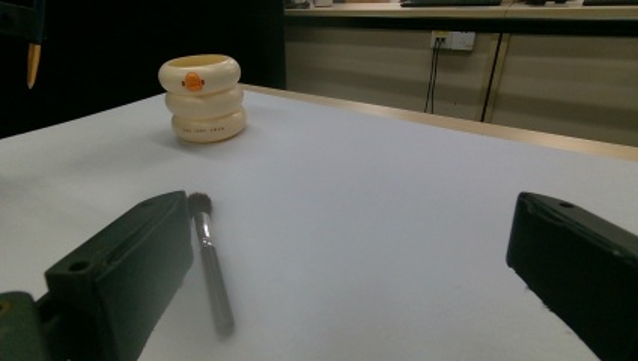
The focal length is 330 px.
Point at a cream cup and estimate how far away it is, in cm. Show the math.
Pixel: (196, 74)
Edge pixels: (158, 74), (240, 74)
Size in the image = 240 - 158 = 82 px
Real size ≈ 9.8 cm
Depth = focal length · real size / size in the image = 330 · 9.8 / 82 = 39.4 cm
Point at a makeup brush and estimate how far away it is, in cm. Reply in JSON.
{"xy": [200, 205], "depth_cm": 28.5}
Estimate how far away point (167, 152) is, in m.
0.414
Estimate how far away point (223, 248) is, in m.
0.257
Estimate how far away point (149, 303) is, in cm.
6.9
